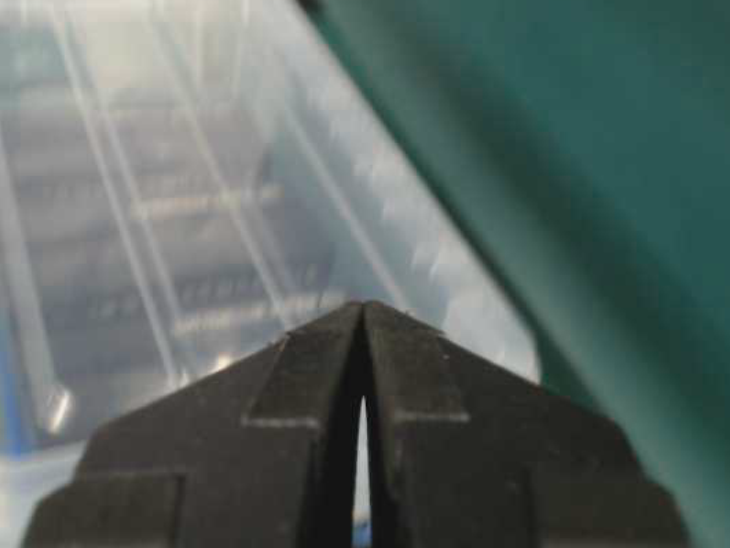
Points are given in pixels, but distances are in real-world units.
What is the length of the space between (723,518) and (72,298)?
1.140 feet

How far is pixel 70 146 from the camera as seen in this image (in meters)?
0.454

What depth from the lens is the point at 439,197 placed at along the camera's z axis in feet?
2.167

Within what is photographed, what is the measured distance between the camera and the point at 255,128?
494mm

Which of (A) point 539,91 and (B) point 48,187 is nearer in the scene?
(B) point 48,187

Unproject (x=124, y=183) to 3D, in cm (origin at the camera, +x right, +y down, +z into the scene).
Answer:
(-12.0, -4.5, 44.6)

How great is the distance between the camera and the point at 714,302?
0.479m

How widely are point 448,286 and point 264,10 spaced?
218 mm

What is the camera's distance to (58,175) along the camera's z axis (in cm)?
44.0

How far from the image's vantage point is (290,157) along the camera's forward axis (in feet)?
1.577

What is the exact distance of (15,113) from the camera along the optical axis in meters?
0.468

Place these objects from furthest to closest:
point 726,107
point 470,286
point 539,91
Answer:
point 539,91 → point 726,107 → point 470,286

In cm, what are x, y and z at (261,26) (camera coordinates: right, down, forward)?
(-5.6, -13.5, 48.8)

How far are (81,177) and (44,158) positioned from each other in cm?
2.3

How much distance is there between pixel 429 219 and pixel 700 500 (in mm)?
239

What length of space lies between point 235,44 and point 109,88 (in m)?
0.075

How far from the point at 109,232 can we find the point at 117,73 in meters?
0.121

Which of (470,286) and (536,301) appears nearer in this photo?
(470,286)

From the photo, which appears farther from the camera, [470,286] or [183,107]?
[183,107]

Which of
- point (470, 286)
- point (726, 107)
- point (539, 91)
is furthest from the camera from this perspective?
point (539, 91)

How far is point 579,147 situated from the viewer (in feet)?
1.851

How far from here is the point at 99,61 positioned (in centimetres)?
48.9

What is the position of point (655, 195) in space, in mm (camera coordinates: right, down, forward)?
(165, -45, 509)
